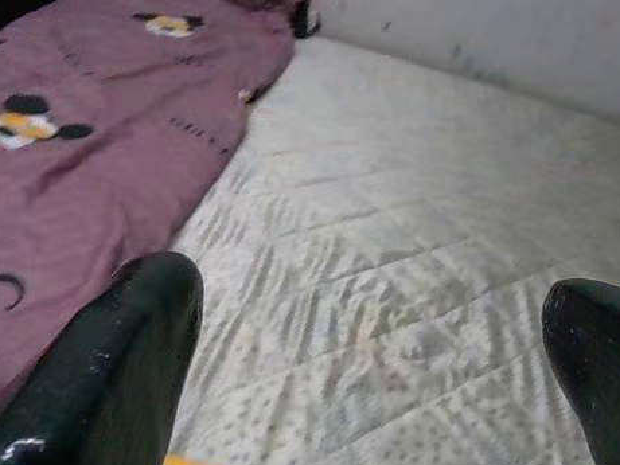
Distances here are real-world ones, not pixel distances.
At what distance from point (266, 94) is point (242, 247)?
44.6 centimetres

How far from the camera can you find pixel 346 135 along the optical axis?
94.9cm

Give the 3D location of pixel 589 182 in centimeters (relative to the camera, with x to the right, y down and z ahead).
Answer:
(53.1, -9.6, 100.5)

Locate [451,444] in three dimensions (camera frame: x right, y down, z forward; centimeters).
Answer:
(13.1, 19.7, 48.8)

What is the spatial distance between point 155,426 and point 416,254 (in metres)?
0.66

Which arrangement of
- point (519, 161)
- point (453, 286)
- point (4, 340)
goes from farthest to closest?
point (519, 161) → point (453, 286) → point (4, 340)

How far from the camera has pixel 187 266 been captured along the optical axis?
97 mm

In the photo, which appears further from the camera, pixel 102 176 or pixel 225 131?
pixel 225 131

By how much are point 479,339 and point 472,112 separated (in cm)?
68.9

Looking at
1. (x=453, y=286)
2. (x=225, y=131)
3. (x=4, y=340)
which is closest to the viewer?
(x=4, y=340)

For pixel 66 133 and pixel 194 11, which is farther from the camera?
pixel 194 11

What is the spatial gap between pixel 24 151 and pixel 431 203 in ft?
1.82

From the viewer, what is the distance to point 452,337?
603mm

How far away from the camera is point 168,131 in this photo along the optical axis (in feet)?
2.60

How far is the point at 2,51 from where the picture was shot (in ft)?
2.93

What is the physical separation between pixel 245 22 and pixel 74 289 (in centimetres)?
85.6

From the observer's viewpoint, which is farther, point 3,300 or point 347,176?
point 347,176

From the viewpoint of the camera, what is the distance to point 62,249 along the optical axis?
0.55 metres

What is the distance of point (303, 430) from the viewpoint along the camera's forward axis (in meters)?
0.47

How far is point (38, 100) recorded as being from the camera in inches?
31.45

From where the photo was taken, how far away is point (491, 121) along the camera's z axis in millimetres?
1141

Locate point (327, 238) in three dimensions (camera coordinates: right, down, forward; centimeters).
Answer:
(2.2, 0.8, 70.5)

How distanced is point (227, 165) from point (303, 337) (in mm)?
331
